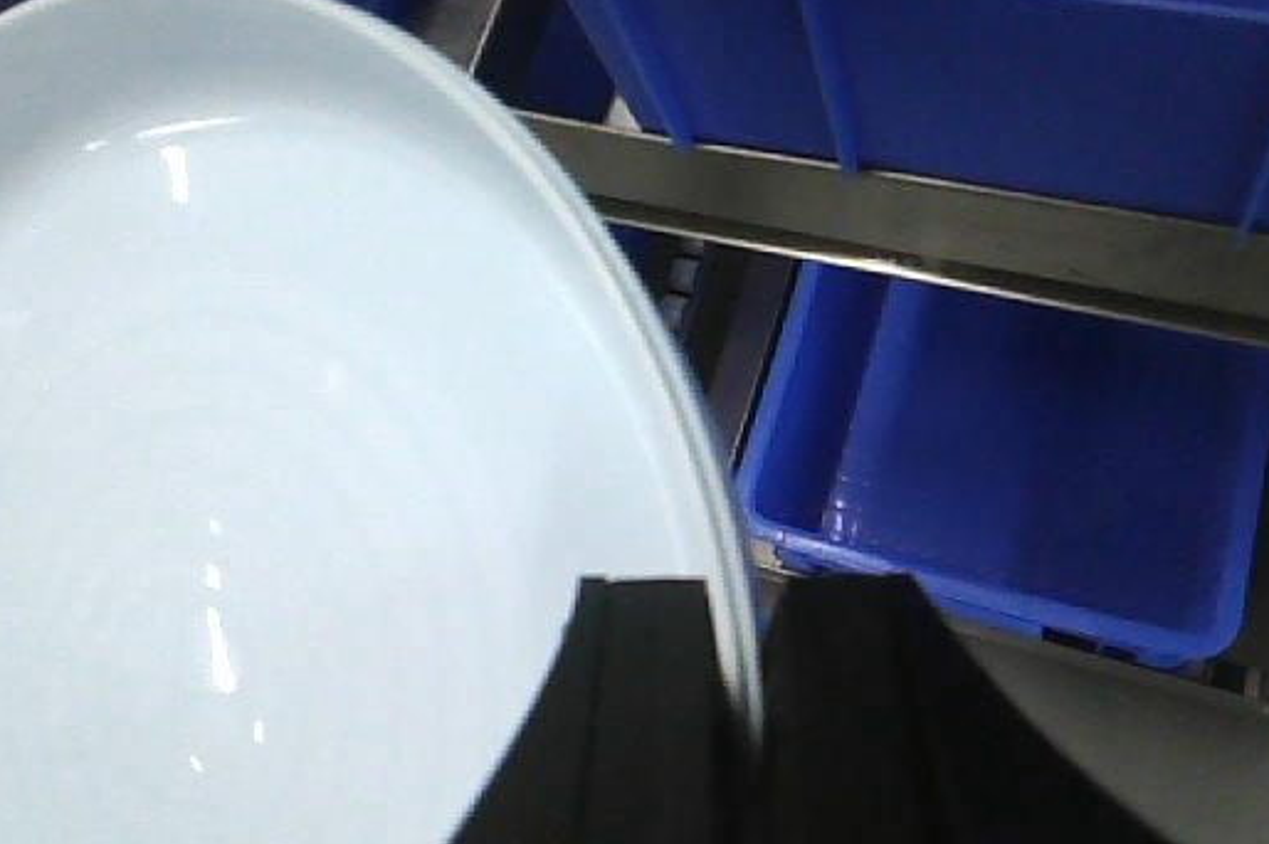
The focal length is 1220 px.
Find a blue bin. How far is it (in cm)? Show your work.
Pixel: (1057, 467)
Endpoints: (756, 417), (1255, 517)
Apparent span = sqrt((1255 - 756)**2 + (517 - 417)**2) = 509 px
True span ~ 37.9 cm
Depth = focal length * true span / apparent span = 1220 * 37.9 / 509 = 90.8 cm
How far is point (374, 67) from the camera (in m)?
0.150
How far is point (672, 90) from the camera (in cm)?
44.3
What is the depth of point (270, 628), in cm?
15.7
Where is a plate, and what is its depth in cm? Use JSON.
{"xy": [317, 381], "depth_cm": 15.9}
